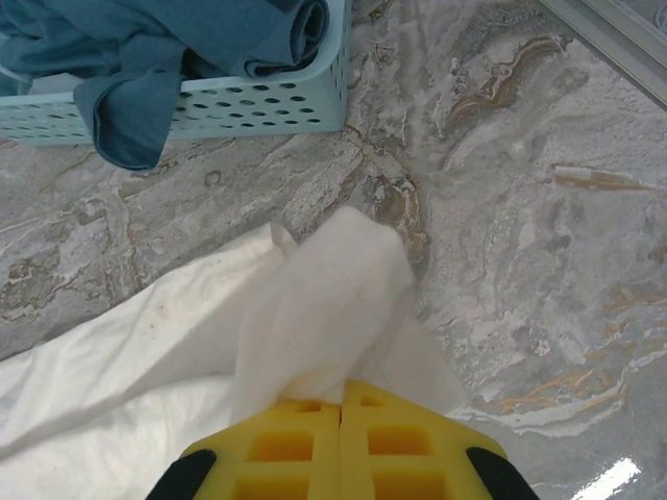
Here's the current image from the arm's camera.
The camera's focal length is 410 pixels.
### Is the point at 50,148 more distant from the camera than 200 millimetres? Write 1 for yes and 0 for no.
1

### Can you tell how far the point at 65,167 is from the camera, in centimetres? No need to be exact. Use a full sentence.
The point at 65,167 has a depth from the camera of 32 centimetres.

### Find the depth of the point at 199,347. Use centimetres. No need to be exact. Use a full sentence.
The point at 199,347 is at a depth of 26 centimetres.

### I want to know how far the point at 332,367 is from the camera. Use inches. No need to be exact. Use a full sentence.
The range from the camera to the point at 332,367 is 3 inches.

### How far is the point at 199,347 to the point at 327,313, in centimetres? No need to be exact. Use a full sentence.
The 3D distance between the point at 199,347 and the point at 327,313 comes to 20 centimetres.

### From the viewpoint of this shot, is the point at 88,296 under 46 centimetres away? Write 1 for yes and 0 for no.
1

